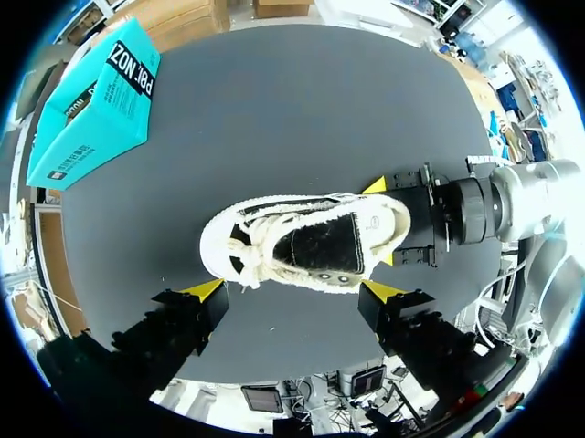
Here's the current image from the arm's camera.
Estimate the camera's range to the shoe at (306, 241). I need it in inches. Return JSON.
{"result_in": 6.6}
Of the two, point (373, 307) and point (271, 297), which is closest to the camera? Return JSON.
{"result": "point (373, 307)"}
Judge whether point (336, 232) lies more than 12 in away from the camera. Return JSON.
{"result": false}
